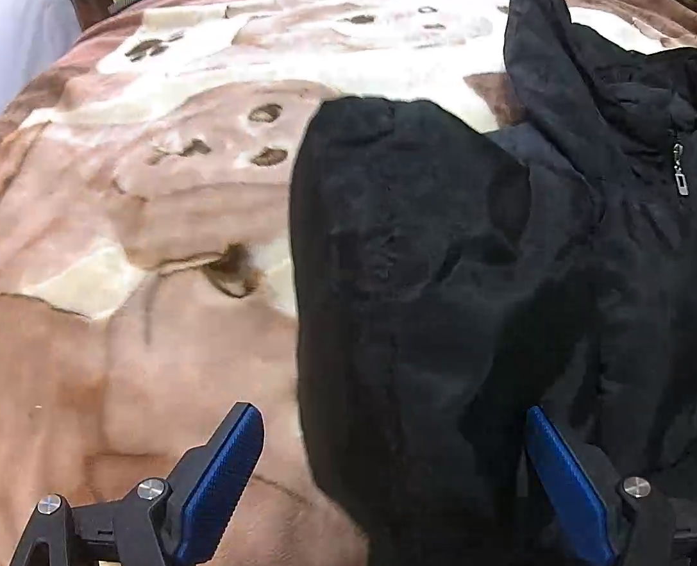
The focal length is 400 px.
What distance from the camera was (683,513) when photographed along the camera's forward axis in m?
0.050

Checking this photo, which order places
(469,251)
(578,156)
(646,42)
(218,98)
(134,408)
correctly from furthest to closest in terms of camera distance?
1. (646,42)
2. (218,98)
3. (578,156)
4. (134,408)
5. (469,251)

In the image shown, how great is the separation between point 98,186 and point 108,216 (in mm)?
56

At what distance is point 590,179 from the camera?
220 mm

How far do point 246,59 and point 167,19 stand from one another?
0.358 m

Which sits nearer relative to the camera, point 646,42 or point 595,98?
point 595,98

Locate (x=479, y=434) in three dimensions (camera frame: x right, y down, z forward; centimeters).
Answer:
(4.8, 5.8, 13.5)

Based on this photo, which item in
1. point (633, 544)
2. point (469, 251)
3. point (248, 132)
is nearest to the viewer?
point (633, 544)

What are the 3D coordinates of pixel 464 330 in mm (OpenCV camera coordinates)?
(45, 19, 148)

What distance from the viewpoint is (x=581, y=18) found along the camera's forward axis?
49.3 centimetres

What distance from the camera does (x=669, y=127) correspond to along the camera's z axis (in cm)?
23.6

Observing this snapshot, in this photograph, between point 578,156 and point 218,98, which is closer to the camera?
point 578,156

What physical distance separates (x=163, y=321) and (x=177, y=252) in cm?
5.1

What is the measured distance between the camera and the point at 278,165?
0.288 m

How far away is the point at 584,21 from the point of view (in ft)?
1.598

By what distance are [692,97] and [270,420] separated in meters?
0.479

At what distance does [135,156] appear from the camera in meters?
0.324

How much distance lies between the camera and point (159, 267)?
0.250 metres

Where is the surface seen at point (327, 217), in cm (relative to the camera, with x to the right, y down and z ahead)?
(-1.0, -2.9, 17.3)

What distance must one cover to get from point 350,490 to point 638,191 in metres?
0.258

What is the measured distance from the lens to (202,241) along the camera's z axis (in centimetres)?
25.6

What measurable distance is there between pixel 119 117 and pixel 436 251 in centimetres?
43.4
